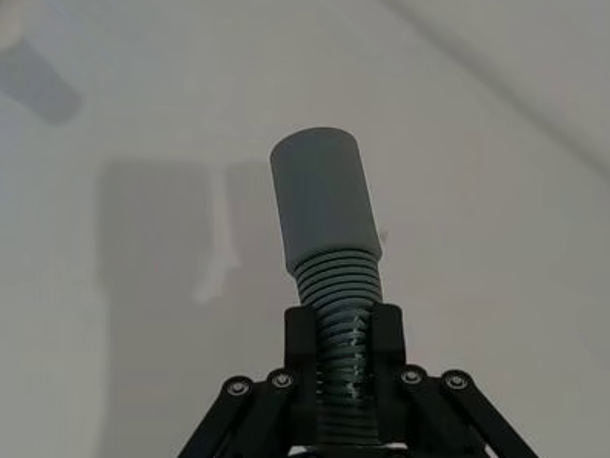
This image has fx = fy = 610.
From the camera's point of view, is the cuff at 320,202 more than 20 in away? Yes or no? no
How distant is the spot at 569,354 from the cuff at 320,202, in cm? 21.1
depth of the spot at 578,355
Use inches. 12.6
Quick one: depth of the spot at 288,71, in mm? 363
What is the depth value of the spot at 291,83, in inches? 14.1
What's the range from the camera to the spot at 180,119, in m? 0.328
